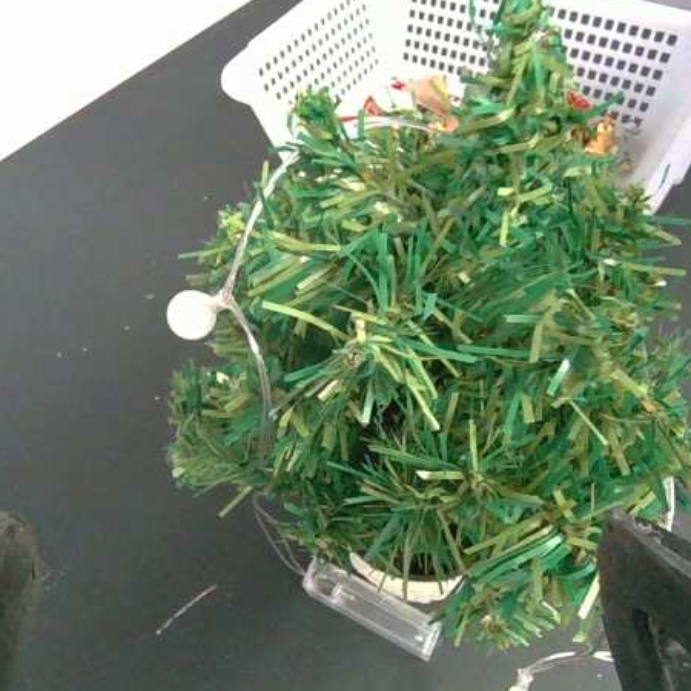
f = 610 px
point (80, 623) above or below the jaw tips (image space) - Below
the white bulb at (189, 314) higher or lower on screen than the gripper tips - Higher
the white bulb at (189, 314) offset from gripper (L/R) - Left by 42 millimetres
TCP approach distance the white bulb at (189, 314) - 102 millimetres
